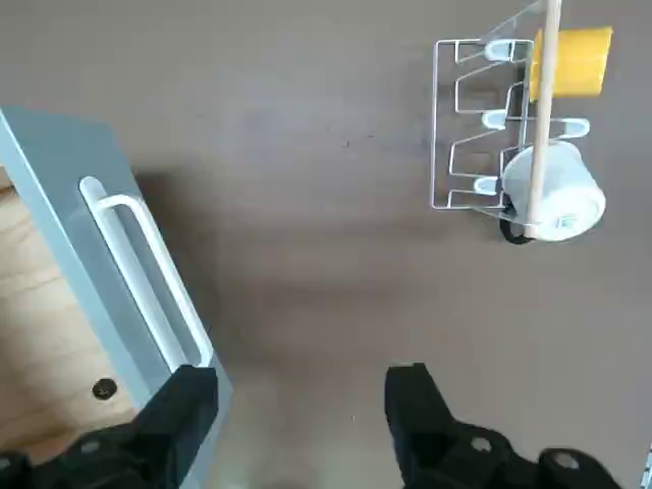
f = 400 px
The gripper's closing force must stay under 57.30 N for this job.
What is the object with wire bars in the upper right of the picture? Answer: A white wire rack
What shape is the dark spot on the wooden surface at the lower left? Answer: It is round.
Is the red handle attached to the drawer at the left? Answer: The handle is attached there, but it's white, not red.
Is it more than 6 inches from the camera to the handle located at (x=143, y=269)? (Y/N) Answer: Y
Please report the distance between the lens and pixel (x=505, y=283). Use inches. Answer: From the viewpoint of this photo, pixel (x=505, y=283) is 24.3 inches away.
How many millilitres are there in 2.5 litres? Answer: There are 2,500 millilitres in 2.5 litres.
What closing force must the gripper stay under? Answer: The gripper's closing force must stay under 57.30 N.
